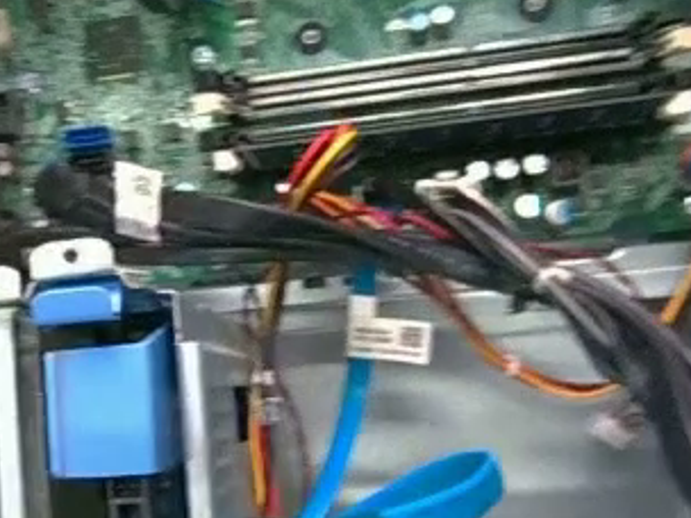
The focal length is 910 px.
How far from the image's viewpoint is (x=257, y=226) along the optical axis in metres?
0.247

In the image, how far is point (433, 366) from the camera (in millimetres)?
326

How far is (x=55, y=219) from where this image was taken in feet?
0.904

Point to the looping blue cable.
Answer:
(394, 510)

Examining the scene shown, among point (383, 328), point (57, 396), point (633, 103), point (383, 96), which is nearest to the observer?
point (57, 396)

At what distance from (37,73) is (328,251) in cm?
15.0

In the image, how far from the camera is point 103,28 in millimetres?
331

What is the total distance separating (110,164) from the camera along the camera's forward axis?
322 millimetres

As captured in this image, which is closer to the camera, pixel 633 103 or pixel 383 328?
pixel 383 328

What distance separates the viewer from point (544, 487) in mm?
318

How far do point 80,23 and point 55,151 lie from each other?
0.048 m

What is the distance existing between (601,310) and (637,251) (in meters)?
0.076

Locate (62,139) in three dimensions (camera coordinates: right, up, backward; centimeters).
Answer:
(-10.3, 4.4, -32.6)

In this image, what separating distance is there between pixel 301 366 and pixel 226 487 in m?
0.122

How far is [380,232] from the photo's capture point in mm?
257

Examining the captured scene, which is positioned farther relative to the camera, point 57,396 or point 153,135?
point 153,135

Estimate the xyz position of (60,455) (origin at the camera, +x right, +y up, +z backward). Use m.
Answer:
(-0.057, -0.039, -0.171)

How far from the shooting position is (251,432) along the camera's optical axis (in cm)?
25.2
